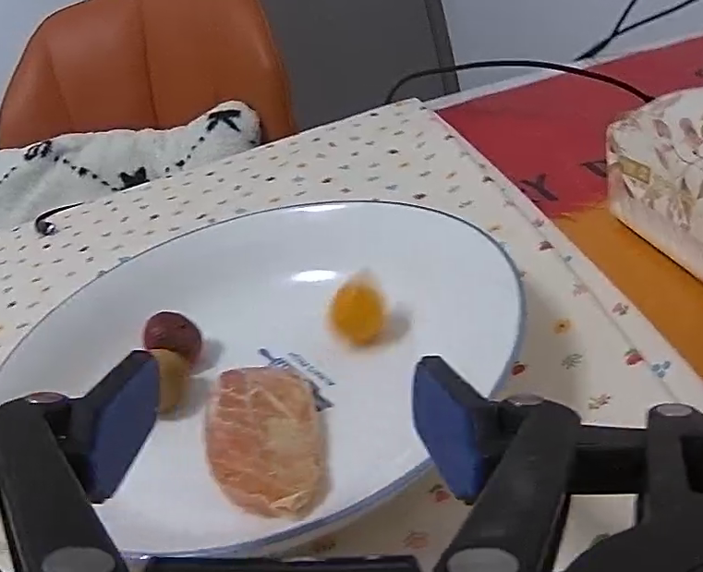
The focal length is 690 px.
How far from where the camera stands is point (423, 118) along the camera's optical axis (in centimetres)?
52.5

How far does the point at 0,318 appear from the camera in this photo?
0.398 meters

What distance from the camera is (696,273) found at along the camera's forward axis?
0.891ft

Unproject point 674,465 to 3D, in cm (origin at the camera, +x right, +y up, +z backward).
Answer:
(4.1, -2.3, -7.8)

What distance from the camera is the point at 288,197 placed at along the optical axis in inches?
17.96

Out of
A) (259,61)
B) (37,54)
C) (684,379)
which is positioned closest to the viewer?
(684,379)

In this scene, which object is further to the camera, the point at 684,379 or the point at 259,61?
the point at 259,61

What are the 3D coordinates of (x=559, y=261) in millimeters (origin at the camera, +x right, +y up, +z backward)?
(93, 9, -300)

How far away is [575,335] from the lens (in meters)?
0.256

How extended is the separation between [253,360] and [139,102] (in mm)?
794

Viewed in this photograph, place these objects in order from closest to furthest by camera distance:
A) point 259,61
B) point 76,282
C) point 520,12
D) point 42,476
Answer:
point 42,476
point 76,282
point 259,61
point 520,12

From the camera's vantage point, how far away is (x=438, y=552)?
195mm

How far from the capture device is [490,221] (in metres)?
0.353

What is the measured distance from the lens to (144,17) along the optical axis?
3.092 ft

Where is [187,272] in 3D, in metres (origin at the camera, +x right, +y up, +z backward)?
(-0.079, 0.006, -0.329)

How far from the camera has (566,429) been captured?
0.091 meters

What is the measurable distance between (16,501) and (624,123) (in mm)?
302

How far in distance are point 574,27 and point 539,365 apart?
3.580ft

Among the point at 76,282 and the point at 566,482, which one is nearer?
the point at 566,482

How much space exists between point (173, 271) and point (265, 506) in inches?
6.12

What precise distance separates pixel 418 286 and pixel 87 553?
0.232 meters

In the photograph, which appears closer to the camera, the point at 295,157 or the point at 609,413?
the point at 609,413

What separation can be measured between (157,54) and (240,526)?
88.0 centimetres
